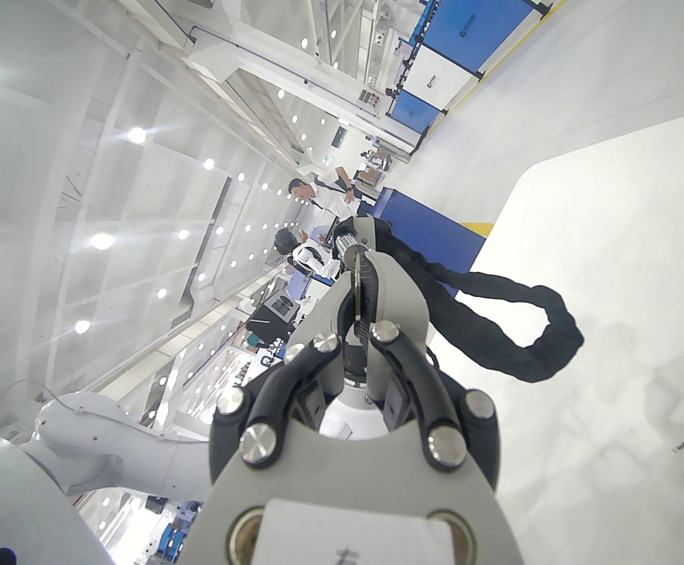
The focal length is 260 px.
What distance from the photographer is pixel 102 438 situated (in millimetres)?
318

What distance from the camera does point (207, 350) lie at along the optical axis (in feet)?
17.69

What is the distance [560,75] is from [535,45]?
102.2 centimetres

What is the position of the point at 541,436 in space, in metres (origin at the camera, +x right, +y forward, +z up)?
(0.251, 0.299, -0.204)

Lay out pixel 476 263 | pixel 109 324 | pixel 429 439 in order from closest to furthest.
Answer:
pixel 429 439 → pixel 476 263 → pixel 109 324

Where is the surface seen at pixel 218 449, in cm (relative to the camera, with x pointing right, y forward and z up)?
(-3.0, 6.3, -4.5)

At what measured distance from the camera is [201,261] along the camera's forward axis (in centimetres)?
519.6

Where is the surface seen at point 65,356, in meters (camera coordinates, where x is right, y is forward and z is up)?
(-3.661, 3.186, -1.135)

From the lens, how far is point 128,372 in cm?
411.1

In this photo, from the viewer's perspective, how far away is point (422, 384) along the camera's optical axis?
71 millimetres

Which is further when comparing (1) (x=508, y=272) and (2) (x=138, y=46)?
(2) (x=138, y=46)

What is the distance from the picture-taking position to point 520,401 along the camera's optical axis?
35.1 centimetres

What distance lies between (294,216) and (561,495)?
6608mm

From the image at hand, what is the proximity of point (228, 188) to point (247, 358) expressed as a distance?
3.62m

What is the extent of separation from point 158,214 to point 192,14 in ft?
8.59

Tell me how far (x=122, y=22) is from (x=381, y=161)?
4.69m

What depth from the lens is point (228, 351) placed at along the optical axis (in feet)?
18.41

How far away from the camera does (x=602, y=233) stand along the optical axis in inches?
13.61

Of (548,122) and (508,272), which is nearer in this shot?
(508,272)

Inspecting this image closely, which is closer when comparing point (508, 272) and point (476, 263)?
point (508, 272)

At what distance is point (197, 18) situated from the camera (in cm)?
286.2

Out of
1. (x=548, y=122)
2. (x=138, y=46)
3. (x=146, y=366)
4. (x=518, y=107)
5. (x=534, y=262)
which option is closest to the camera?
(x=534, y=262)

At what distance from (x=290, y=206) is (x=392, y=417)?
6690 mm
